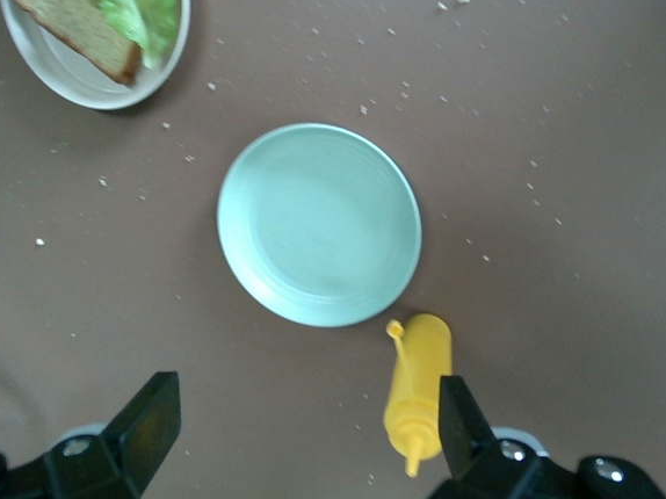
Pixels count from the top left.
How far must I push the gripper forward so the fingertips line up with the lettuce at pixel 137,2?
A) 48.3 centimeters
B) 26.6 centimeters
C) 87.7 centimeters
B
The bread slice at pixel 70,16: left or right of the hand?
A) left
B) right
A
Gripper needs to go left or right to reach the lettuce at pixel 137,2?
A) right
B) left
B
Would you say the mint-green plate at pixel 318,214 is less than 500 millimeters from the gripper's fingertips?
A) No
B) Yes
B
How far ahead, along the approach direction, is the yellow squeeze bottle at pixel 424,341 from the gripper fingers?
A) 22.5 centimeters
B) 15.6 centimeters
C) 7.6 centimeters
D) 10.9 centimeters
A
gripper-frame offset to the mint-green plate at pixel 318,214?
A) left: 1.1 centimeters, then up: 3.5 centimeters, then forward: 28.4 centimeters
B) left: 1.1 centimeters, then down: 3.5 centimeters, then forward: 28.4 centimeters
A
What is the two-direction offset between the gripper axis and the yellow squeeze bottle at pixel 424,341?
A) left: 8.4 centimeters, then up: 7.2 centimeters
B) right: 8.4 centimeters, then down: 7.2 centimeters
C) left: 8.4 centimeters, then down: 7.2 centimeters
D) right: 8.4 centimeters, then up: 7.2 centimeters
B
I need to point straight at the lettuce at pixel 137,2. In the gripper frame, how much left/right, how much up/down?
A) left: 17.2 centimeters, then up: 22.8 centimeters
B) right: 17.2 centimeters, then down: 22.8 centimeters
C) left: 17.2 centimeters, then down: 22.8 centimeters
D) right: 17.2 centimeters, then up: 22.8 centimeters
A
